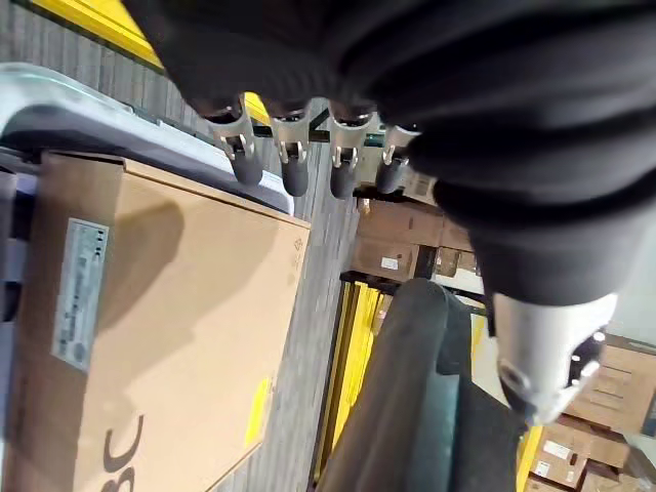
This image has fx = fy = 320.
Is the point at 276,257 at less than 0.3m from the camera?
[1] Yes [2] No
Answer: [2]
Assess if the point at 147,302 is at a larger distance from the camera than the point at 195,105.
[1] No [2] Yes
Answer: [2]
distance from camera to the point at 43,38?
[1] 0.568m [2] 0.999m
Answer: [1]
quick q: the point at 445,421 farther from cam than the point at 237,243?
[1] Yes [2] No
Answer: [2]
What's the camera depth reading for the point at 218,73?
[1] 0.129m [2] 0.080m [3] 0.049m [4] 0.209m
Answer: [2]
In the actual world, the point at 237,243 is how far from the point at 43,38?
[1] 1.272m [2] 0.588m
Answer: [2]
